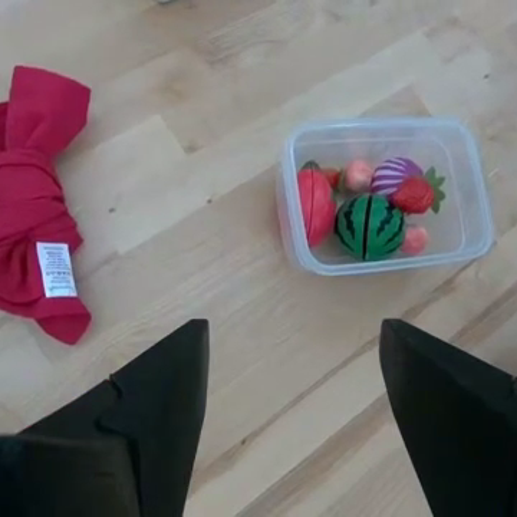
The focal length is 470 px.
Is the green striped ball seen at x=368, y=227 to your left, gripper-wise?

nope

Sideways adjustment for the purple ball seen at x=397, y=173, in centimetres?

right by 11.7 cm

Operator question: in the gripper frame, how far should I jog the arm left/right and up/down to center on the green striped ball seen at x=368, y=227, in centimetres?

right by 8.2 cm, down by 4.9 cm

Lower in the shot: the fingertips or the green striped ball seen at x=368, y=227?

the fingertips

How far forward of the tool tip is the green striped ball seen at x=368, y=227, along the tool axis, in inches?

11.0 in

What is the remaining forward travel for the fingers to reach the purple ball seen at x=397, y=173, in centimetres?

33.1 cm

